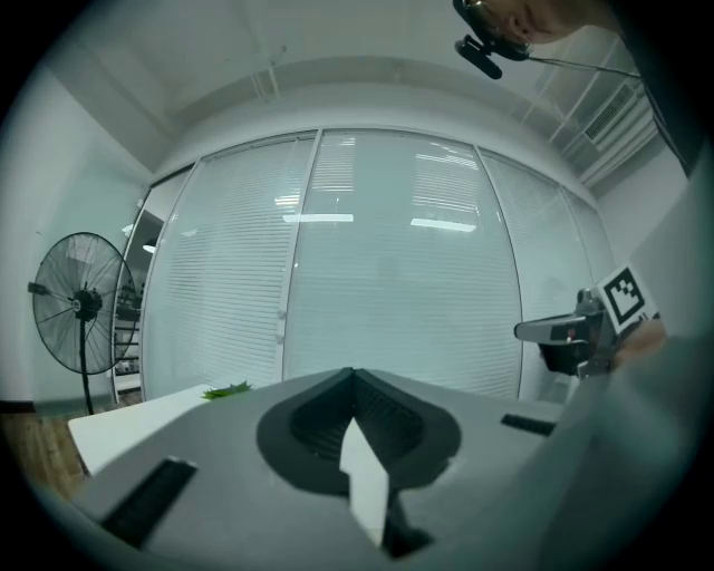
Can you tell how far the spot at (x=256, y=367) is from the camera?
Roughly 58 centimeters
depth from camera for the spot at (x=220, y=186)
Roughly 82 centimeters
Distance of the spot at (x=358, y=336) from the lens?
Roughly 61 centimeters
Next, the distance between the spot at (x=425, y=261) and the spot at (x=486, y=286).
Roughly 32 centimeters
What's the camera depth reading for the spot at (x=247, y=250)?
Roughly 70 centimeters
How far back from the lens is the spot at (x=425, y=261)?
Roughly 67 centimeters
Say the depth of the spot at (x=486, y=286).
Roughly 65 centimeters
